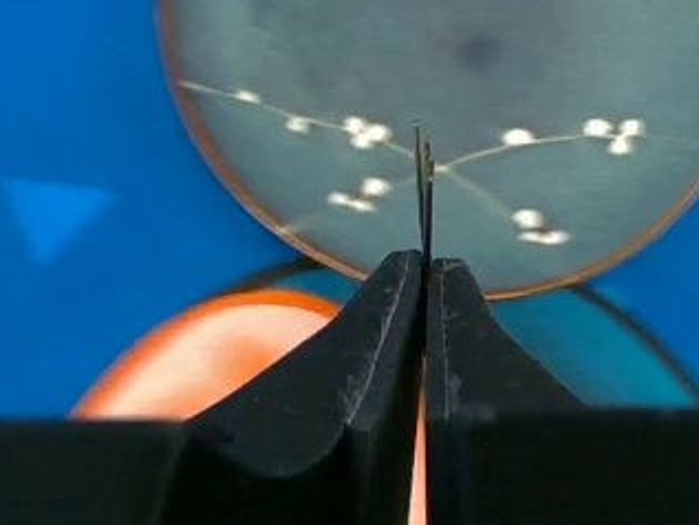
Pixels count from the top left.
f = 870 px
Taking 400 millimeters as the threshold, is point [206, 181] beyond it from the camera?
no
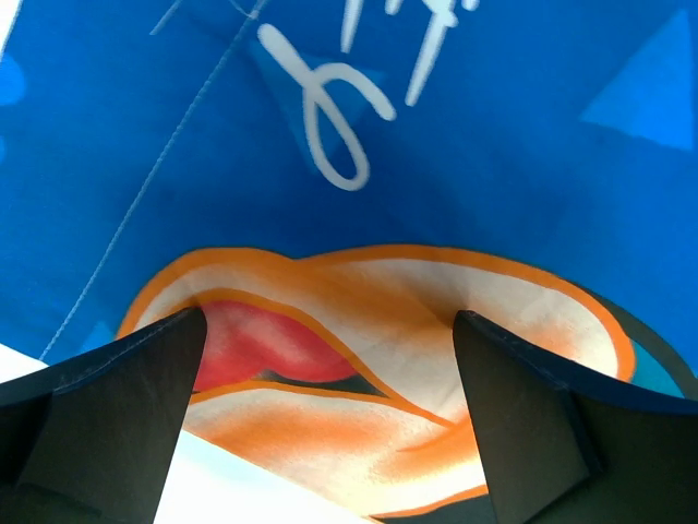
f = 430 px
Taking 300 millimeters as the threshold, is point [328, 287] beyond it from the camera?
no
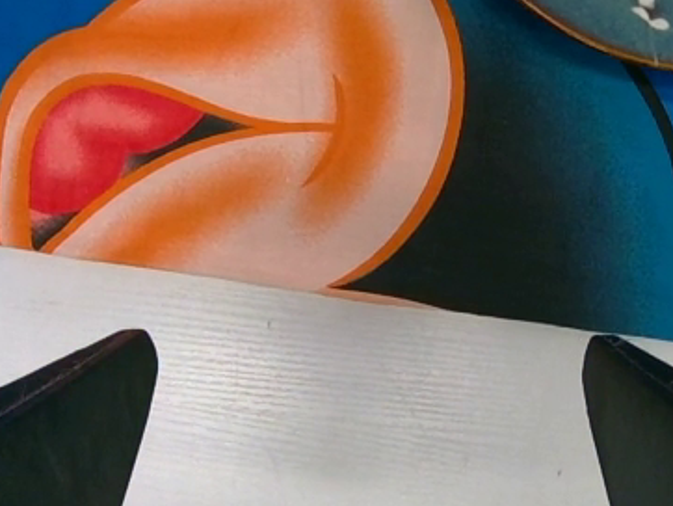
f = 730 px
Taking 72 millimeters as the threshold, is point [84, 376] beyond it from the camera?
yes
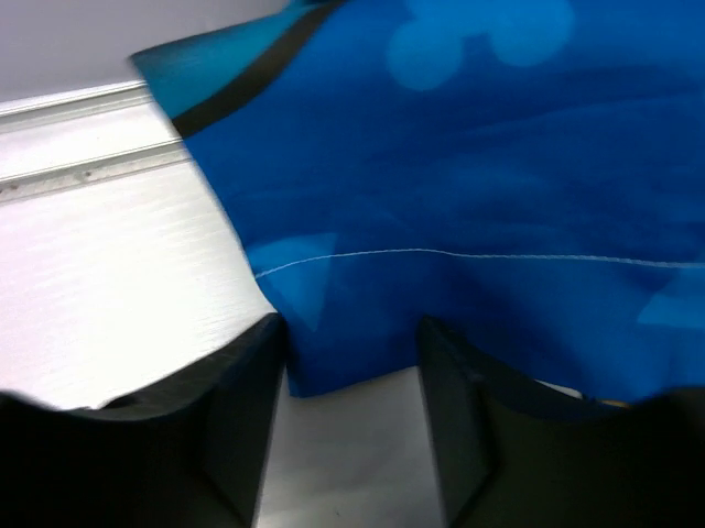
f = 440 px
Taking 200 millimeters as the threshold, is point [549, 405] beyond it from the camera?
no
